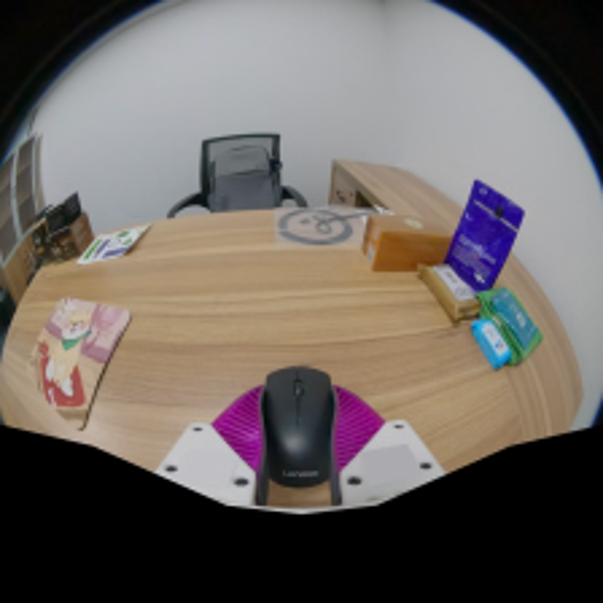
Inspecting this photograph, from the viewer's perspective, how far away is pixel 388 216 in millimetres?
370

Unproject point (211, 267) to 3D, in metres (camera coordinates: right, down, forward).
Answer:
(-0.149, -0.054, 0.367)

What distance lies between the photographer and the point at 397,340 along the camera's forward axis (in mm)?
283

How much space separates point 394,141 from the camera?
3.962 ft

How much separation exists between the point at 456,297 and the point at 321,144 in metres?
1.45

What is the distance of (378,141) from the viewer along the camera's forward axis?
51.01 inches

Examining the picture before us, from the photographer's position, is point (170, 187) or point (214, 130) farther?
point (170, 187)

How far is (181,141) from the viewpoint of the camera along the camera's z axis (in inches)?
45.33

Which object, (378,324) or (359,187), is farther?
(359,187)

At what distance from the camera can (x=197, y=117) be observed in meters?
1.05

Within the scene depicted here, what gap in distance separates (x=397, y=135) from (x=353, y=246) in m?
1.31

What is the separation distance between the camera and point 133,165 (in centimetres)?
115.7

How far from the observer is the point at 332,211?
0.54 metres

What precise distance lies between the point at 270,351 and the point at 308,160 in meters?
1.50

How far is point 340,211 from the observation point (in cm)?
54.5

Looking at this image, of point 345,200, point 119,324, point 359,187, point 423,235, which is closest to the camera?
point 119,324

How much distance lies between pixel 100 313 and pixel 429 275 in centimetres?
54.5

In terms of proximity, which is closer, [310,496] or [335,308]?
[310,496]

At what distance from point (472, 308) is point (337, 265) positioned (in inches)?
9.36

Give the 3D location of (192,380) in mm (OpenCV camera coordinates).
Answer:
(-119, 88, 227)

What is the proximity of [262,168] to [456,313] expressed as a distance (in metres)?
1.01

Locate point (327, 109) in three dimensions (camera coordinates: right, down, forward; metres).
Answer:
(0.162, -1.236, 1.131)

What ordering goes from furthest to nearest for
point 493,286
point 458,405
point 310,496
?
point 493,286 > point 458,405 > point 310,496
